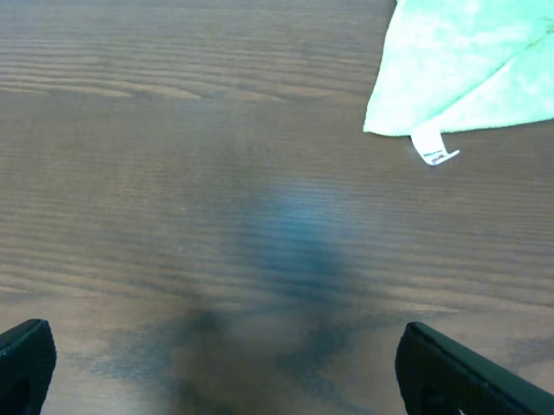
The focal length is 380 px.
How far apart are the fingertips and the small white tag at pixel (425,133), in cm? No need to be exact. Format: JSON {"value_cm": 28}
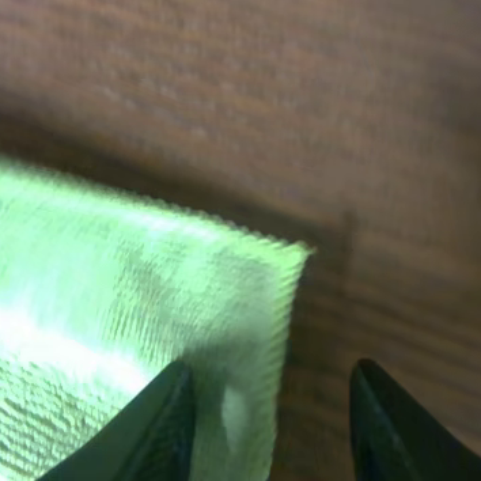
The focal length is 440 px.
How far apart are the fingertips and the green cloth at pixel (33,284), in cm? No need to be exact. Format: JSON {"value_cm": 6}
